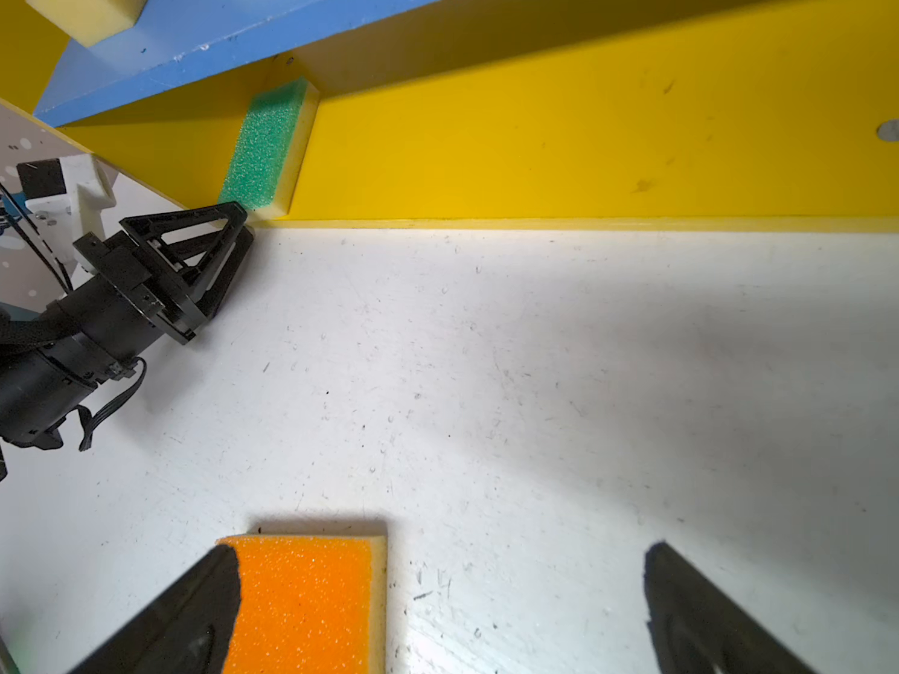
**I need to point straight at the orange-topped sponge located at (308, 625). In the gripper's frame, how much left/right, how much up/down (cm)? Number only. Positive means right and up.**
-6.7, -13.4

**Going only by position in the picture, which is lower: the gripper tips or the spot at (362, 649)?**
the spot at (362, 649)

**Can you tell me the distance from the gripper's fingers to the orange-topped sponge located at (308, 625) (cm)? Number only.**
16.3

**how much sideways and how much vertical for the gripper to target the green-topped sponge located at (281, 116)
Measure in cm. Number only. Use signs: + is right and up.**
-13.2, 8.3

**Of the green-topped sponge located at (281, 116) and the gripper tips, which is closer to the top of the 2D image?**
the green-topped sponge located at (281, 116)

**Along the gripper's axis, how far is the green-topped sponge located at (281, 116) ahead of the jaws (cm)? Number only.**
32.2

